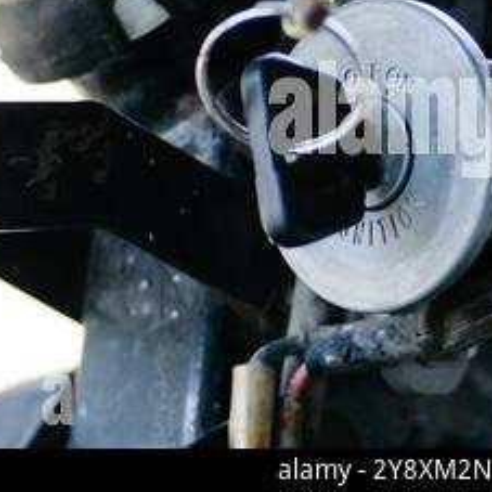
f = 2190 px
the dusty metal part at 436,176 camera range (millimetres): 310
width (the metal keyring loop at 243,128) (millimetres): 25
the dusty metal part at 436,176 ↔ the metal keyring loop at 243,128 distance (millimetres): 30
